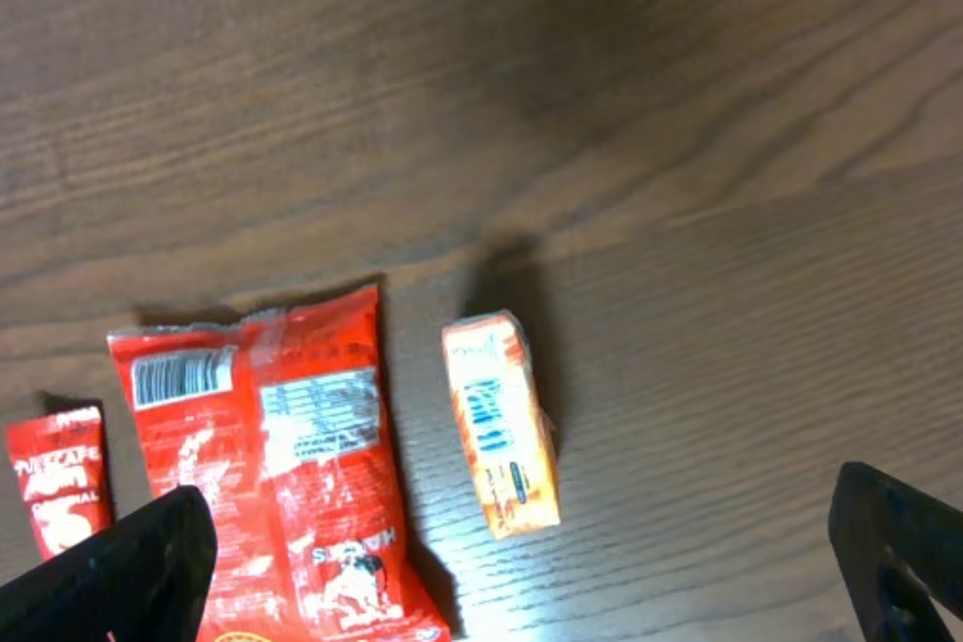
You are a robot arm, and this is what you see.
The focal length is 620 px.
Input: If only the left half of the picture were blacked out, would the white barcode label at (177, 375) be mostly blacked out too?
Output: yes
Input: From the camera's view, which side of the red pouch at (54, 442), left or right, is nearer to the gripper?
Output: right
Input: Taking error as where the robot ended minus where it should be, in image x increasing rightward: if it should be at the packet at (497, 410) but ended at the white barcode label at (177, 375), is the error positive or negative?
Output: negative
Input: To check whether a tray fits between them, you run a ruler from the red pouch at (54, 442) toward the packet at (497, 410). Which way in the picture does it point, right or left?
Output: right
